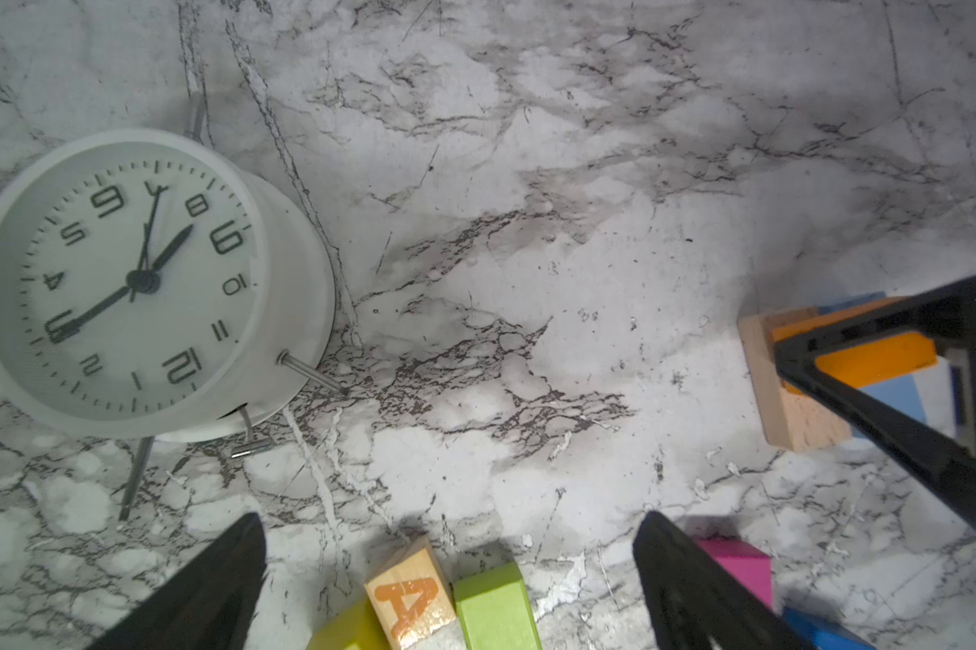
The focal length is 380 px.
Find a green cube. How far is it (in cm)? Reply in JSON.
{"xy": [489, 596], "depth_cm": 16.0}
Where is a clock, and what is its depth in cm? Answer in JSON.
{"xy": [149, 277], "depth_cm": 13.6}
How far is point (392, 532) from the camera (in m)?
0.175
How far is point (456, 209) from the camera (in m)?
0.191
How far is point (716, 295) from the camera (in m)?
0.192
